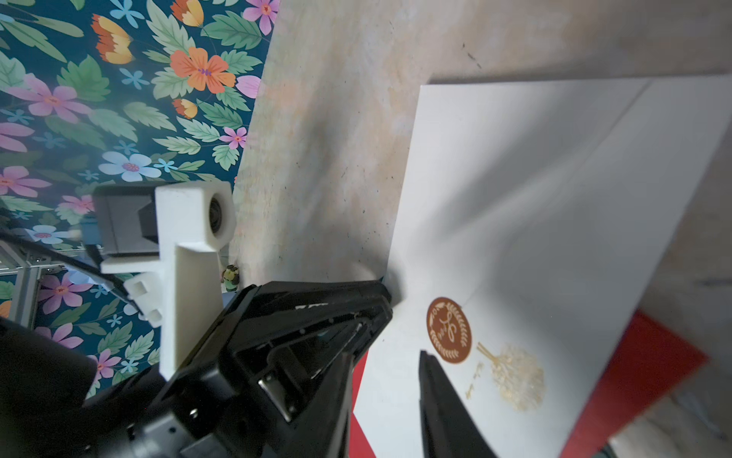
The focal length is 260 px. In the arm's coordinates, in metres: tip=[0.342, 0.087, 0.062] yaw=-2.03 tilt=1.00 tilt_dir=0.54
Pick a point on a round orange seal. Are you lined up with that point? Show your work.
Round orange seal: at (448, 328)
Where the gripper would land if lowered straight down: (463, 333)
Offset right in the image ≈ -0.009 m
Offset up in the image ≈ 0.000 m
Image right, in the arm's axes = (cos(yaw), sin(yaw)) = (cos(-2.03), sin(-2.03)) = (-0.443, -0.896)
Image up, in the arm's axes = (-sin(yaw), cos(yaw)) = (0.896, -0.443)
Move = offset right × image right + offset up × image up = -0.009 × (-0.443, -0.896) + 0.000 × (0.896, -0.443) = (0.004, 0.008) m
Target = tip + move = (0.342, 0.087) + (0.004, 0.008) = (0.346, 0.095) m
Length of the move = √(0.004² + 0.008²) = 0.009 m
Lined up (within 0.02 m)? 0.009 < 0.02, so yes
